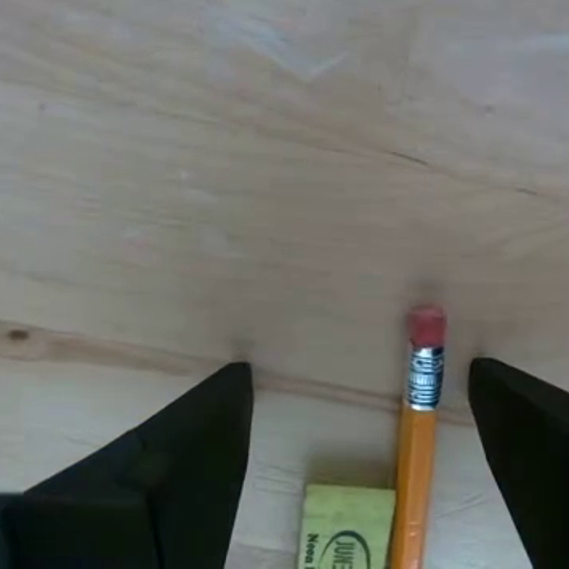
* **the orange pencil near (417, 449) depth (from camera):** 107 millimetres
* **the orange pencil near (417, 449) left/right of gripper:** right
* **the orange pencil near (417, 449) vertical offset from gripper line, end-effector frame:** down 13 millimetres
